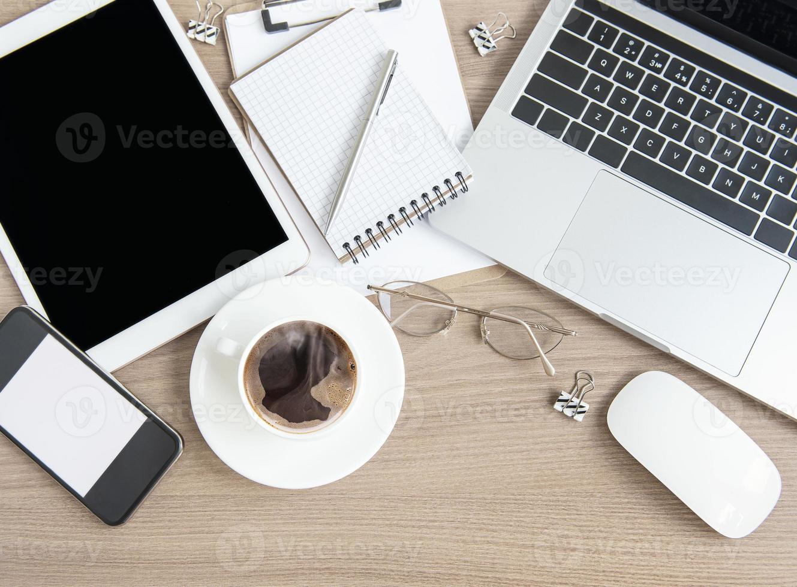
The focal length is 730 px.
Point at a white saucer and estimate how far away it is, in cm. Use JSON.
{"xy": [297, 451], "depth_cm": 45.2}
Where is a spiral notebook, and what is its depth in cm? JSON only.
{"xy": [327, 132], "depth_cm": 47.4}
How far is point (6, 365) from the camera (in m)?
0.450
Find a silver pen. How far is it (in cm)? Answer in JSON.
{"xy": [363, 135], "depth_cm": 46.7}
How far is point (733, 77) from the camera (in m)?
0.469
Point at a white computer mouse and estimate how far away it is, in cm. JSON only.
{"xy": [695, 452], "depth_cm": 44.9}
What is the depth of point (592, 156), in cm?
47.0
